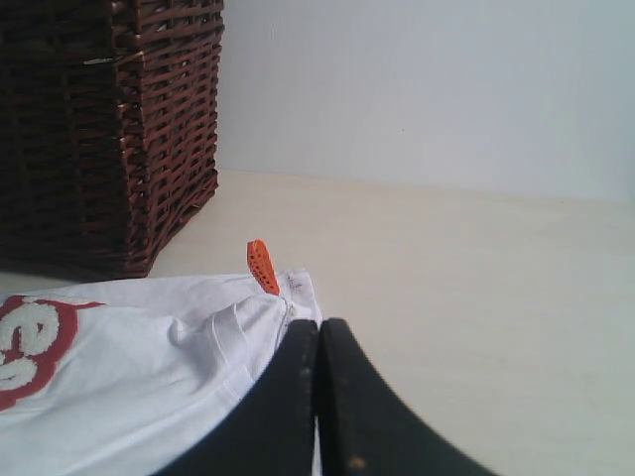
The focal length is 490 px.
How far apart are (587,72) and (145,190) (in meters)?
0.552

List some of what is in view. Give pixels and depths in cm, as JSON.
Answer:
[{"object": "basket", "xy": [100, 129], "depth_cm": 37.3}, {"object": "T-shirt", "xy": [129, 377], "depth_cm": 34.5}, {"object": "orange tag", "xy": [262, 266], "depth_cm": 39.0}]

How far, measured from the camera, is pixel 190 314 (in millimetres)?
405

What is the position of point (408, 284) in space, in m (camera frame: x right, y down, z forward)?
(0.091, 0.065, 0.483)

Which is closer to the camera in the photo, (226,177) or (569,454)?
(569,454)

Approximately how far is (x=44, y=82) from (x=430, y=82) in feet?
1.470

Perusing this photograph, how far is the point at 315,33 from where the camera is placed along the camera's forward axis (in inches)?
23.86

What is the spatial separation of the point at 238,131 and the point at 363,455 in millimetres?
636

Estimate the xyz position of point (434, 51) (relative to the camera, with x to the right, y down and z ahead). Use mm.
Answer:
(148, -210, 614)

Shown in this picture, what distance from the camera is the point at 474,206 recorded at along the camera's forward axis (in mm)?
656

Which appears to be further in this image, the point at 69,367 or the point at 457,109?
the point at 457,109

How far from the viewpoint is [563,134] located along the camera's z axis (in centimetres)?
66.3

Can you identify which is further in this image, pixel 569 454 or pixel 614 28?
pixel 614 28

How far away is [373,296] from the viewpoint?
462mm

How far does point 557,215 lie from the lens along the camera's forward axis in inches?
25.78

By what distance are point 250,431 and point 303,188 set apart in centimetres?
59.2

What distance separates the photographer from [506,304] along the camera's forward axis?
469 millimetres

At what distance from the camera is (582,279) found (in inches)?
20.56
